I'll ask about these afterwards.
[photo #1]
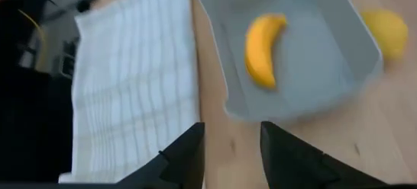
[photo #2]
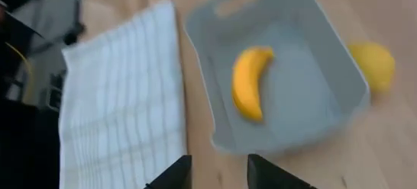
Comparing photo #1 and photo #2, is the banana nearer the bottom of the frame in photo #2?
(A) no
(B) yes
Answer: B
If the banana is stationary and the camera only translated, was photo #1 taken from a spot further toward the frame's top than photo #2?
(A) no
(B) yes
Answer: A
